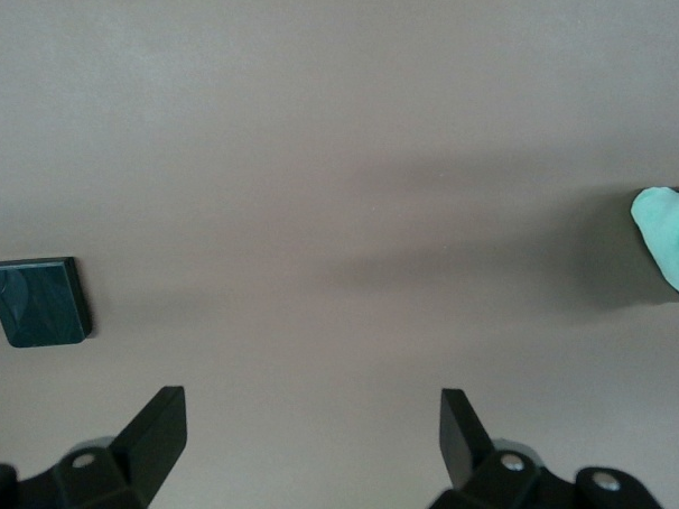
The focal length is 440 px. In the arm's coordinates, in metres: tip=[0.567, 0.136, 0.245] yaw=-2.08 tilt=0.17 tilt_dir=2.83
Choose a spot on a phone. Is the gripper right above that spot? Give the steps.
Phone: at (37, 299)
Where the gripper would land: (321, 230)
Gap right in the picture ~ -0.265 m
Gap up in the picture ~ -0.056 m
Picture right, in the arm's axes = (cos(yaw), sin(yaw)) = (cos(-2.08), sin(-2.08)) = (-0.487, -0.873)
Picture up, in the arm's axes = (-sin(yaw), cos(yaw)) = (0.873, -0.487)
Move = gap right * picture right + gap up * picture up = -0.265 * (-0.487, -0.873) + (-0.056) * (0.873, -0.487) = (0.080, 0.259) m
Target = tip + move = (0.567, 0.136) + (0.080, 0.259) = (0.647, 0.395) m
Length of the move = sqrt(0.080**2 + 0.259**2) = 0.271 m
Lined up (within 0.02 m)? 0.271 >= 0.02, so no
